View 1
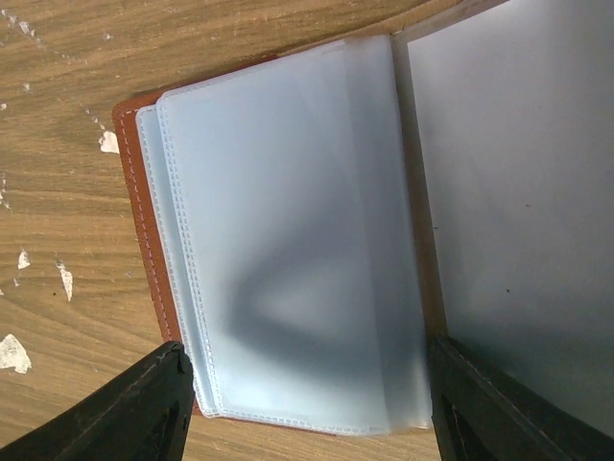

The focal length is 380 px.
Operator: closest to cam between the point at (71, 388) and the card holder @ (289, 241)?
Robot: card holder @ (289, 241)
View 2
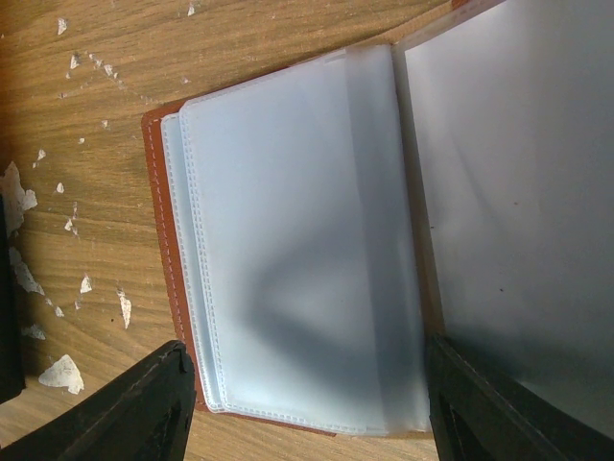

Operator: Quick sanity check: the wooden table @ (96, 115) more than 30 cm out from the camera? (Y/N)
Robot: N
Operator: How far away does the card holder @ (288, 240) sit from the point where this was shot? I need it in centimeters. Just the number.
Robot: 9.9
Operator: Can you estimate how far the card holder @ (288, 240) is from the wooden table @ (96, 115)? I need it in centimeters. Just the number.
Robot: 9.9
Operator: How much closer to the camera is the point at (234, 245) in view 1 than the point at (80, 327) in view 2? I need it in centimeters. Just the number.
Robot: 5.8
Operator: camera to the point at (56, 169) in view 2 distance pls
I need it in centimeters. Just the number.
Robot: 15.6
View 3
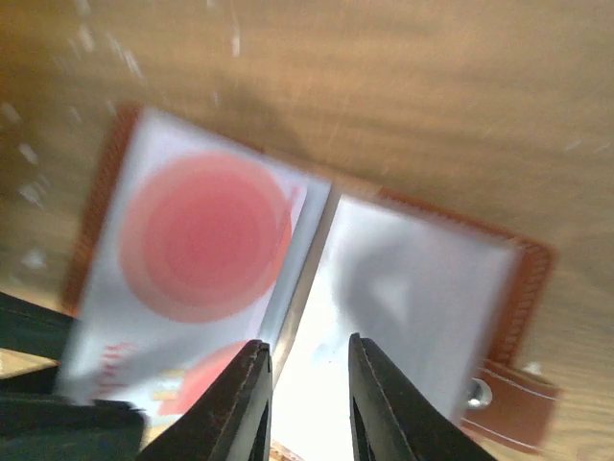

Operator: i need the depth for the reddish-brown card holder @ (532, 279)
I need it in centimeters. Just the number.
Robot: 13.0
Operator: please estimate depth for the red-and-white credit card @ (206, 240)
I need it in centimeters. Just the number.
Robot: 12.9
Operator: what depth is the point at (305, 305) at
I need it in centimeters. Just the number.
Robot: 12.6
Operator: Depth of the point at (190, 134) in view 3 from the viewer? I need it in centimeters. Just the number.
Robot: 13.2
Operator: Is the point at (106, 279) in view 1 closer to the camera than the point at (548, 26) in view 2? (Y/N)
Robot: N
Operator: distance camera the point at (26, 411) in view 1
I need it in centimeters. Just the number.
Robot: 16.9
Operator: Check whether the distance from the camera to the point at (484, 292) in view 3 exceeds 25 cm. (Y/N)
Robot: N
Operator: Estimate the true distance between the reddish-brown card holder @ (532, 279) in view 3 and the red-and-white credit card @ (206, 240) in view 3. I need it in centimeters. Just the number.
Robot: 11.4
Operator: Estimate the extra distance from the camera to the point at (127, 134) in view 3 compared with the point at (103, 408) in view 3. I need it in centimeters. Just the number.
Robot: 5.7
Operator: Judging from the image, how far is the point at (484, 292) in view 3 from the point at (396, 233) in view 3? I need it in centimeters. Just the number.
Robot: 3.2
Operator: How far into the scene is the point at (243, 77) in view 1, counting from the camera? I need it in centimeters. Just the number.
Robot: 9.4
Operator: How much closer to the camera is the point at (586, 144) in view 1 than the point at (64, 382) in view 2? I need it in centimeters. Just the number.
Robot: 9.6
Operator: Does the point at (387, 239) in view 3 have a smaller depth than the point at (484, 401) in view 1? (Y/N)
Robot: N
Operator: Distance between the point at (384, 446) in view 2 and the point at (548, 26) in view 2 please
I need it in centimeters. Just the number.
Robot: 11.2
